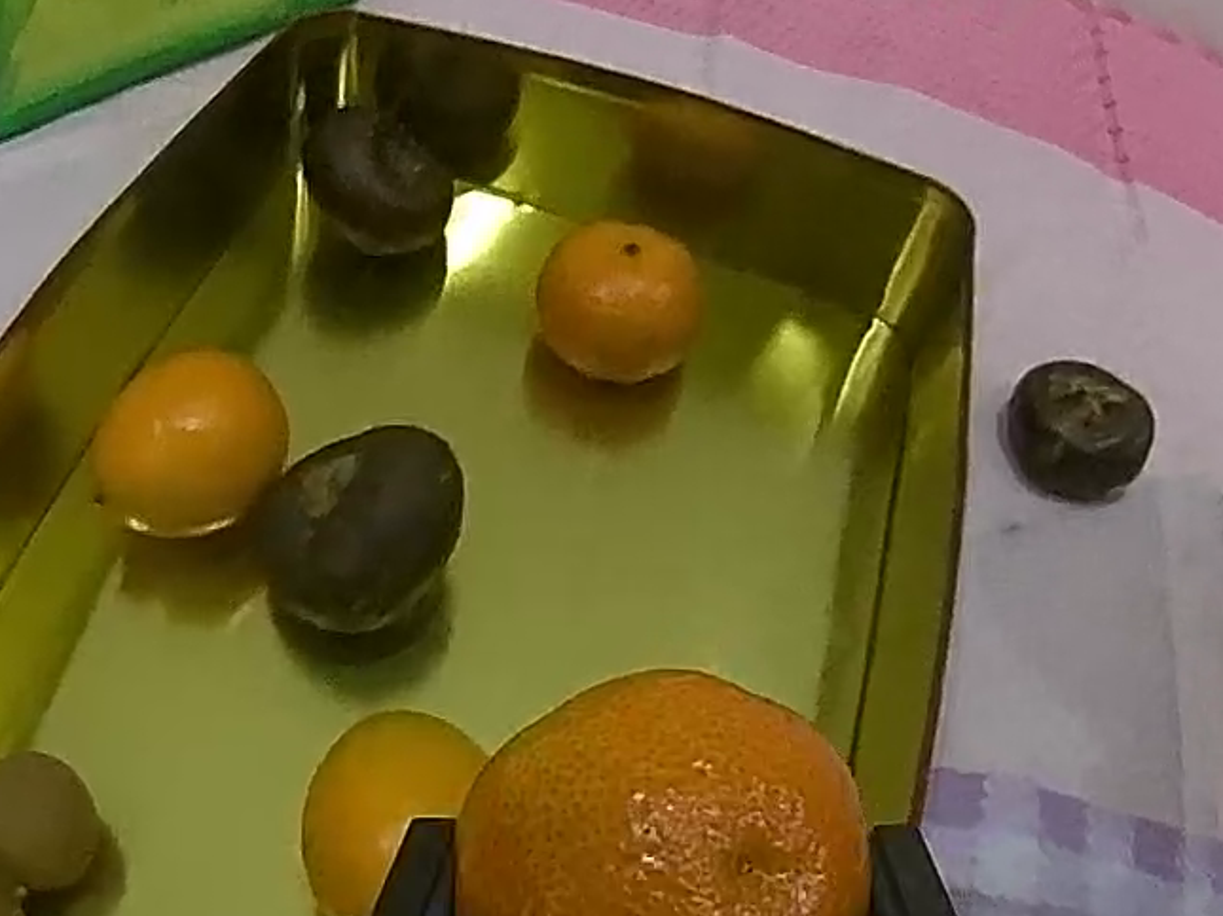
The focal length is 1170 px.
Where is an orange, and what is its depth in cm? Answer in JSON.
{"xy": [658, 852], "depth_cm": 9.6}
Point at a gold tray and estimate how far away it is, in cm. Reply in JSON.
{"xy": [753, 518], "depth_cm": 26.1}
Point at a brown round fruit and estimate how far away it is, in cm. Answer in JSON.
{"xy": [27, 818], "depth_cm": 17.2}
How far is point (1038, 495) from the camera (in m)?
0.283
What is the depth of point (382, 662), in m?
0.223
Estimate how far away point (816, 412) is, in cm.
28.3
